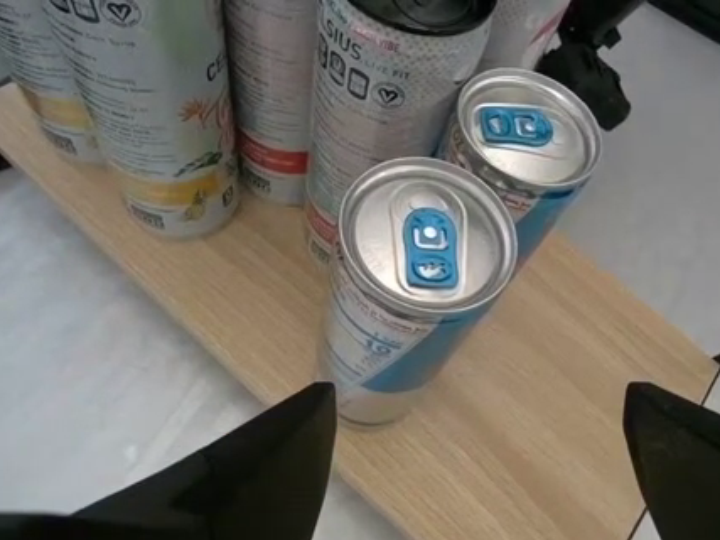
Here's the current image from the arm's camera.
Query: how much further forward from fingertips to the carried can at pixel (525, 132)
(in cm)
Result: 9.3
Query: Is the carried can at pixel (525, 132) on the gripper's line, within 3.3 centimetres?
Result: no
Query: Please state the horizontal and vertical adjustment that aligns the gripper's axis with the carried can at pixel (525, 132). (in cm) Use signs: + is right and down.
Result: (2.2, -4.9)
